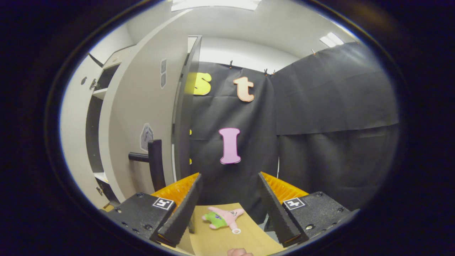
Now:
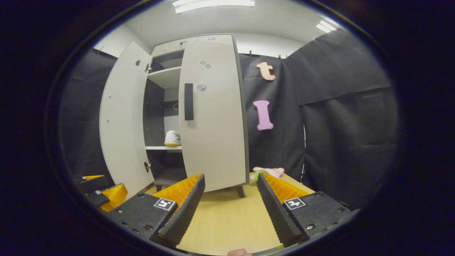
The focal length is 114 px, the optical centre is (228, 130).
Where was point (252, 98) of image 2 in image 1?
[220, 123]
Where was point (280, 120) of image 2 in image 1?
[251, 152]
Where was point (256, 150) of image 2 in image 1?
[214, 187]
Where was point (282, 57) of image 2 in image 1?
[269, 72]
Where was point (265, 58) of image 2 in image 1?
[247, 72]
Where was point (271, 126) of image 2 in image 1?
[237, 159]
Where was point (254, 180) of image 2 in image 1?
[207, 220]
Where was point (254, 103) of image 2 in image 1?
[221, 131]
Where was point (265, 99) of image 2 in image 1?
[236, 125]
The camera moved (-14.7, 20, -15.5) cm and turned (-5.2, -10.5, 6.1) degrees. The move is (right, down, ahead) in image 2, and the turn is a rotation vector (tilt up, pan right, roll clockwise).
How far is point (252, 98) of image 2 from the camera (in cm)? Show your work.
Match in image 1: (220, 123)
Lens distortion: too large to triangulate
Depth by eye ≈ 98.3 cm
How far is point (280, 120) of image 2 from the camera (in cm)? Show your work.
Match in image 1: (251, 152)
Lens distortion: too large to triangulate
Depth by eye ≈ 98.9 cm
